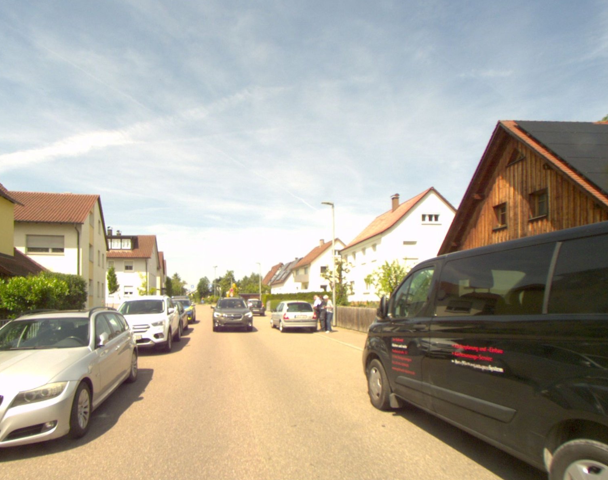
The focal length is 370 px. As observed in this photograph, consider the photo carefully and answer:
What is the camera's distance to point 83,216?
23.6 m

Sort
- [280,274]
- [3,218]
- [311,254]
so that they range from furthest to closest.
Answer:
1. [280,274]
2. [311,254]
3. [3,218]

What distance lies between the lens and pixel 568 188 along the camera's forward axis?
17262 mm

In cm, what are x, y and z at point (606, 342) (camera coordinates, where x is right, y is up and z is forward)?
(164, -60, 237)

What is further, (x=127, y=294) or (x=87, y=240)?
(x=127, y=294)

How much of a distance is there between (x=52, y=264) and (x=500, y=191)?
26054mm

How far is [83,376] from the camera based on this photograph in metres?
3.78

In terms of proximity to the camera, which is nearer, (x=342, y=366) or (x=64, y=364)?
(x=64, y=364)

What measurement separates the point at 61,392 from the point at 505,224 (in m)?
21.5

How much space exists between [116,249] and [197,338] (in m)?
31.8

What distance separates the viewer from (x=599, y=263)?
99.2 inches

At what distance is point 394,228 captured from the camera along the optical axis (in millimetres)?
33816

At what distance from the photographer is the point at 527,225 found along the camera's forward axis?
19.0 metres

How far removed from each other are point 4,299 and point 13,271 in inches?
230

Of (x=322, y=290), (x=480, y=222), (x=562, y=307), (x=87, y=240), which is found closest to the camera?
(x=562, y=307)

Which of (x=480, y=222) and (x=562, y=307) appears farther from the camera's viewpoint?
(x=480, y=222)

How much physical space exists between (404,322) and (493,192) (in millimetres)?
18582

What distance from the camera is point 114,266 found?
118 feet

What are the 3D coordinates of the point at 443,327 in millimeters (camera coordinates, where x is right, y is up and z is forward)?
(1275, -864, 3763)

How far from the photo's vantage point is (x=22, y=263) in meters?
16.3

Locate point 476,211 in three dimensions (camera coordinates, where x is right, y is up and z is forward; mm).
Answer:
(8681, 1246, 22205)

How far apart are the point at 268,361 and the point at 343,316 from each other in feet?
30.0

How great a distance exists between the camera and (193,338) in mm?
13962
